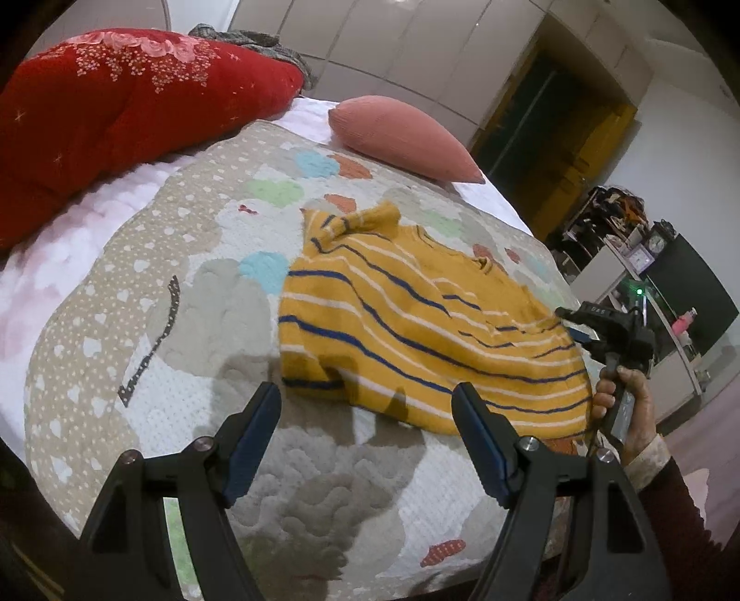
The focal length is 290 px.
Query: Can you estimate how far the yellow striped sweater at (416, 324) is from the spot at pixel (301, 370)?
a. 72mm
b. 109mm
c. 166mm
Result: b.
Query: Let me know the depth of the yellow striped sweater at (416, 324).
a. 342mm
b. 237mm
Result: b.
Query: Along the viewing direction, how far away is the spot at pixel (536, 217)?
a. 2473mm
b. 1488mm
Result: a.
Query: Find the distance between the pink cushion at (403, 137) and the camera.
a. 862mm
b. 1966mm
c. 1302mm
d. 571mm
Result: d.
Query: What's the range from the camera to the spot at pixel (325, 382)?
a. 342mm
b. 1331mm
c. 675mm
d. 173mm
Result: d.
